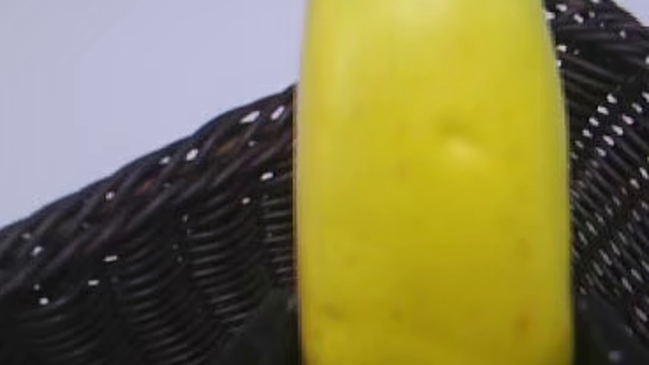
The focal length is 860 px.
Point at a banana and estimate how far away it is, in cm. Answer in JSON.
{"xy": [431, 191], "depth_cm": 8.8}
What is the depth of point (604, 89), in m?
0.253
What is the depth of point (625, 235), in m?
0.269
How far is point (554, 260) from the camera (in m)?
0.095
